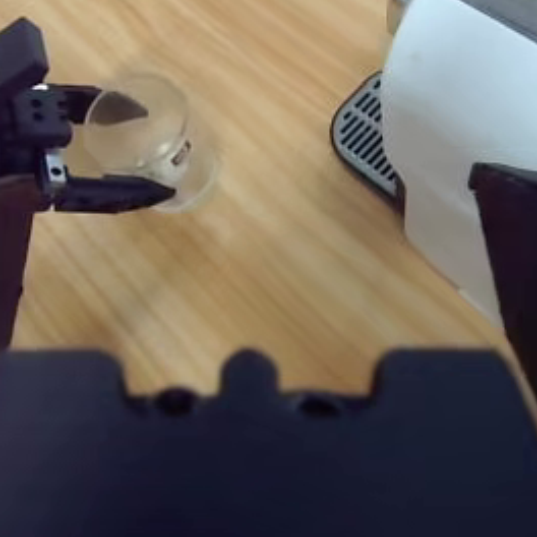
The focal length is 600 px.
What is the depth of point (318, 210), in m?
0.429
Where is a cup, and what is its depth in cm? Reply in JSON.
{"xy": [141, 129], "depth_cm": 38.7}
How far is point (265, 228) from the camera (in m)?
0.432
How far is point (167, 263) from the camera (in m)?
0.439
